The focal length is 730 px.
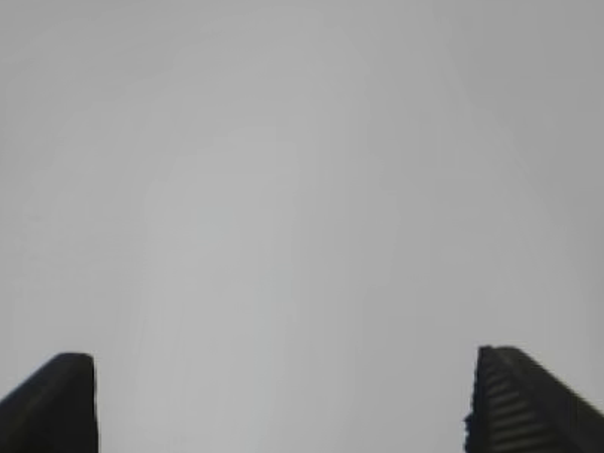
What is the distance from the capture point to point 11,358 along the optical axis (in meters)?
0.374

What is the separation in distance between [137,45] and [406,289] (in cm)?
27.0

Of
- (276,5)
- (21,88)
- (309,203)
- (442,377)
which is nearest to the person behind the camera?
(442,377)

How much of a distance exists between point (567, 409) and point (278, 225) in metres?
0.342

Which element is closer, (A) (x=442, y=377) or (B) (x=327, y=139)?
(A) (x=442, y=377)

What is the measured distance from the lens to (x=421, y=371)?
1.235 feet

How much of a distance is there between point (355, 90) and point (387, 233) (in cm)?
12.5

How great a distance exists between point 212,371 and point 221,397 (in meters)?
0.015

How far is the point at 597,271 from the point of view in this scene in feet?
1.372

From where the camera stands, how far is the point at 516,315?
399 mm

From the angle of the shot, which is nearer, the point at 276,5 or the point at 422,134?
the point at 422,134

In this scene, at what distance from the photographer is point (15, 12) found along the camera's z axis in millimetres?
547

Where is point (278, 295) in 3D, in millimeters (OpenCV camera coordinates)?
(-13, 38, 402)

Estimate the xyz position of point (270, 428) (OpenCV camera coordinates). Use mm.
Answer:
(-15, 99, 355)

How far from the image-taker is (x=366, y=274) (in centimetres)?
41.3

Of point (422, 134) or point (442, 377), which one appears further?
point (422, 134)

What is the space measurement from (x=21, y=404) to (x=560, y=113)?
464mm

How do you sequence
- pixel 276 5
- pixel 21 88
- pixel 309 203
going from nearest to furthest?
pixel 309 203 → pixel 21 88 → pixel 276 5

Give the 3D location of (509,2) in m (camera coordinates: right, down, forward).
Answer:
(0.159, -0.172, 0.573)

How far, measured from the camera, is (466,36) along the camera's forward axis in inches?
21.52

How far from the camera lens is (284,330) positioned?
38.9 cm

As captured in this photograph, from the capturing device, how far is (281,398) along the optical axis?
0.365m

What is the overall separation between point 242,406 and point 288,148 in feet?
0.588
